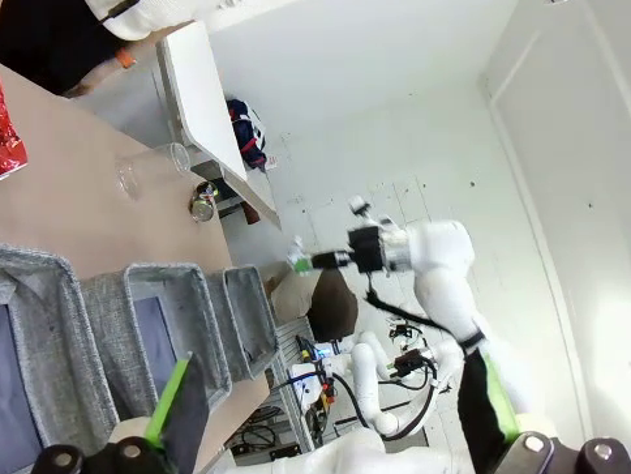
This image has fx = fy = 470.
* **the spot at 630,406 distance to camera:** 2462 millimetres
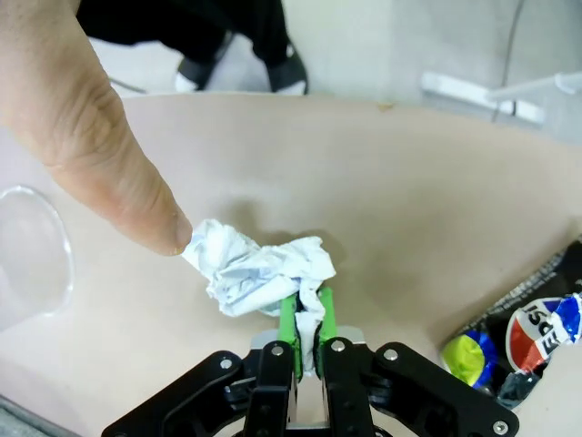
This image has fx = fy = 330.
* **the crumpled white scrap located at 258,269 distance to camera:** 134 millimetres
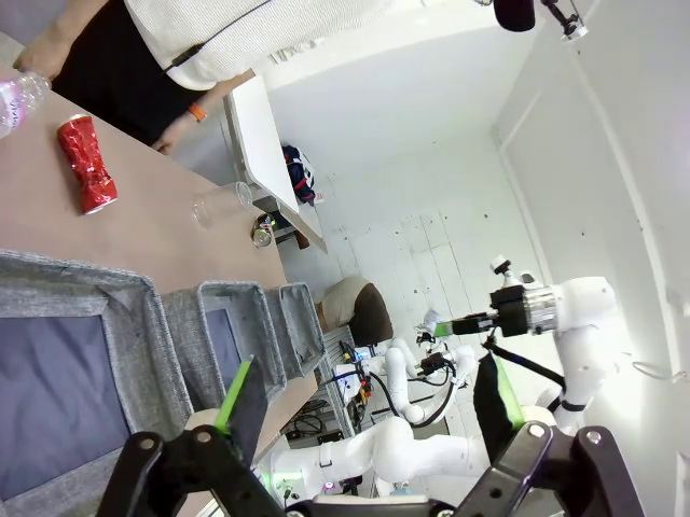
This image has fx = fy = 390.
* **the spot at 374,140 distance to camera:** 3252 millimetres
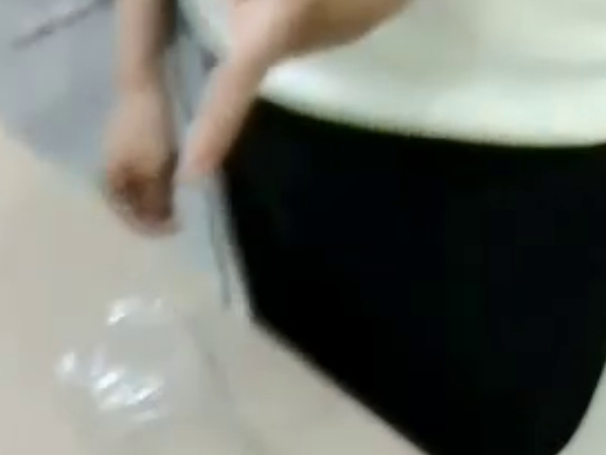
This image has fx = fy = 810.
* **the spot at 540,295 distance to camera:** 512 millimetres
